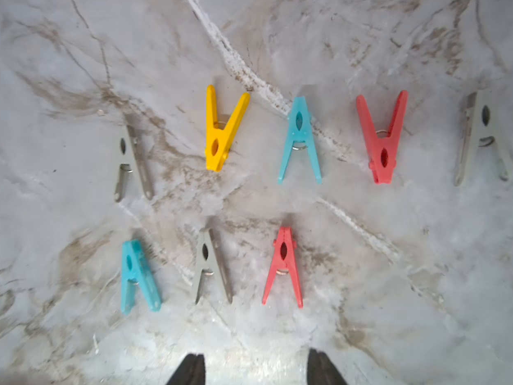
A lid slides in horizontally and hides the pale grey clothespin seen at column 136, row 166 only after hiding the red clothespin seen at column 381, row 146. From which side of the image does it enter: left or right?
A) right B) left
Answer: A
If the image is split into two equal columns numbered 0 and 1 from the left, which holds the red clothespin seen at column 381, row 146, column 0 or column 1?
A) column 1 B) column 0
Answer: A
